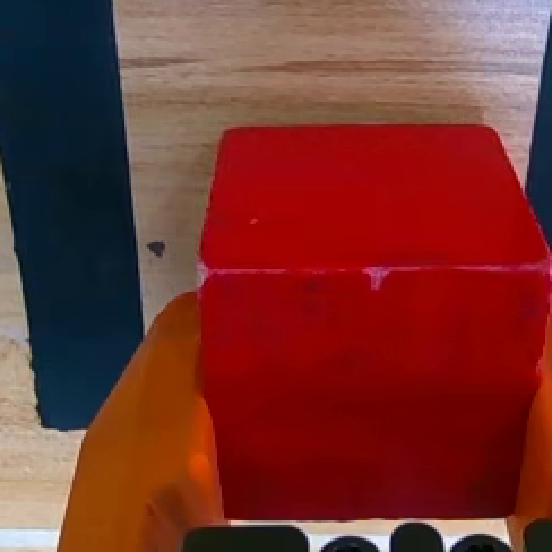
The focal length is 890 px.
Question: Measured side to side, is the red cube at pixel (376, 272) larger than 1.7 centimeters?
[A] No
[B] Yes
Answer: [B]

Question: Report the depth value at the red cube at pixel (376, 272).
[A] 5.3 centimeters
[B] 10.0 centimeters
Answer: [B]

